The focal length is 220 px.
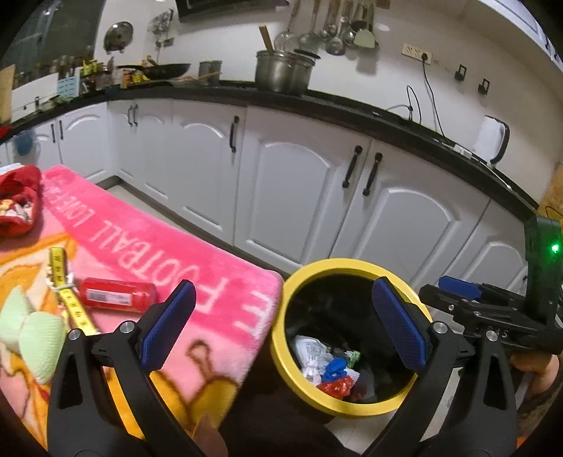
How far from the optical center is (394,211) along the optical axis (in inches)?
21.76

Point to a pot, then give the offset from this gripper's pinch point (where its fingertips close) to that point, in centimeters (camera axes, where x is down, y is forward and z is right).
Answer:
(281, 70), offset (-59.4, 51.6, 0.2)

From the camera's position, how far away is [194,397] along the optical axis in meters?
0.127

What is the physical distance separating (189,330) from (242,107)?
0.646 metres

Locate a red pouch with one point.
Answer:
(17, 200)

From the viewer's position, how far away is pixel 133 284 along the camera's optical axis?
176 mm

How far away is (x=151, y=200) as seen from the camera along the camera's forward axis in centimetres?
122.1

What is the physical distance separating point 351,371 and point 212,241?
89.1 cm

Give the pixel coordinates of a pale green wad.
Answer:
(32, 330)

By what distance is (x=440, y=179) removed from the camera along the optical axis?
17.68 inches

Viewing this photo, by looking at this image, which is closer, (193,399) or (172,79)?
(193,399)

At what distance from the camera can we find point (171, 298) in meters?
0.088

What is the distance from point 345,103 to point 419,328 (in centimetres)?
110.7

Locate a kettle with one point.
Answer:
(493, 140)

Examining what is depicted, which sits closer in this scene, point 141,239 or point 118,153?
point 141,239

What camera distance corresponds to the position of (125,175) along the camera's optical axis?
1.205 m

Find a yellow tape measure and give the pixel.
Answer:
[66,292]

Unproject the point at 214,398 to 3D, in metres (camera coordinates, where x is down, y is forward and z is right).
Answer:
(0.147, 0.132, -0.056)

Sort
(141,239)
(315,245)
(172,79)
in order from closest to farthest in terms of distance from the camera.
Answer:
(141,239) → (315,245) → (172,79)

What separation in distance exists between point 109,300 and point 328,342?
46.1cm

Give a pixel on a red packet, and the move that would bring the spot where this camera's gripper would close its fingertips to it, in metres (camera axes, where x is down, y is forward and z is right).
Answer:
(116,295), offset (0.036, 0.029, -0.163)

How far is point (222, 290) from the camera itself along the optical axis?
22.8 cm

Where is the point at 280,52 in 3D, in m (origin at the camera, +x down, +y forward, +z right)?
(-0.600, 0.588, -0.002)
